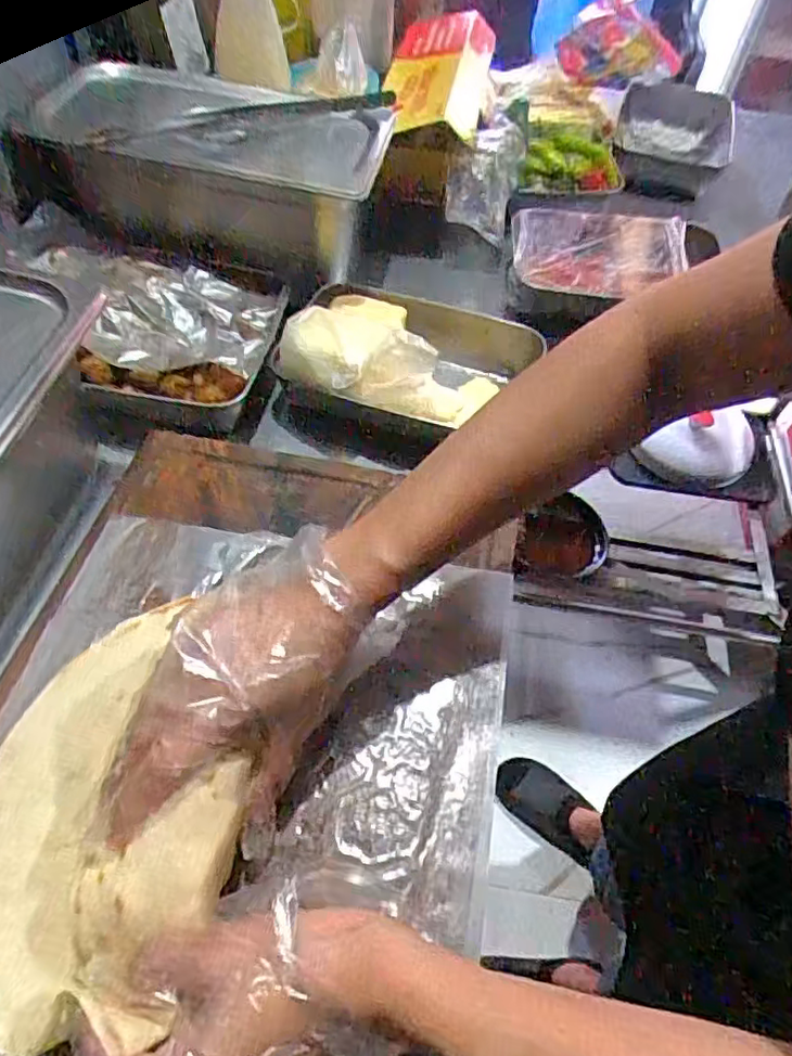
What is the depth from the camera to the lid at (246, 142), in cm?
65.8
